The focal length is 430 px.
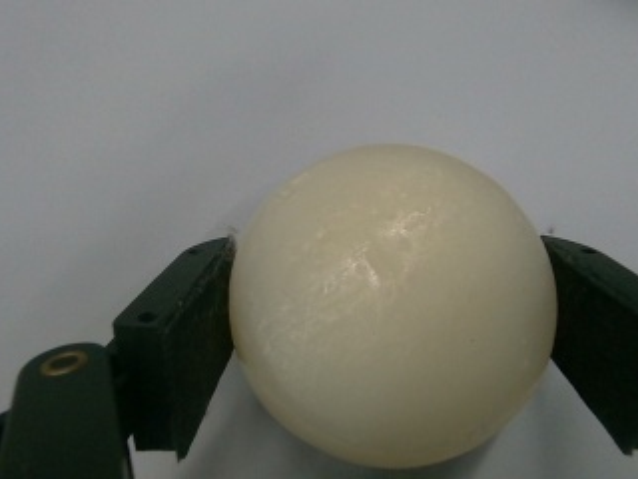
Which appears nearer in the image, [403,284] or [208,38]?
[403,284]

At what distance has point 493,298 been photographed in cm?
7.1

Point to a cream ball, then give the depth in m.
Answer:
(393, 318), 0.069 m

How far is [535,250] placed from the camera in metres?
0.08

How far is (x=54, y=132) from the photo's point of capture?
14.4 centimetres

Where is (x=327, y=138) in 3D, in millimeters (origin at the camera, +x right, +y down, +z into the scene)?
(3, -32, 137)

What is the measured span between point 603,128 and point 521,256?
8.9 cm

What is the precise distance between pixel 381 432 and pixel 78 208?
111 mm

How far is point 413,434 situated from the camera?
0.220 ft

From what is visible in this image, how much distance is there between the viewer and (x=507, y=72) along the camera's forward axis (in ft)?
0.47

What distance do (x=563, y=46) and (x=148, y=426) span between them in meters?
0.17

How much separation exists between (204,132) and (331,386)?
0.10 meters

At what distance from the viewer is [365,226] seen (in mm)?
75

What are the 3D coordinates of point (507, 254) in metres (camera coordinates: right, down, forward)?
(0.033, 0.003, 0.075)

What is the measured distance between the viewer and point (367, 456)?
6.9cm

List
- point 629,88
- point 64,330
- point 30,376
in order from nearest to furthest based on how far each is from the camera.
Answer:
point 30,376, point 64,330, point 629,88

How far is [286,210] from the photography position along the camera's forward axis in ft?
0.27

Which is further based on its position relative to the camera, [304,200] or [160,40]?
[160,40]
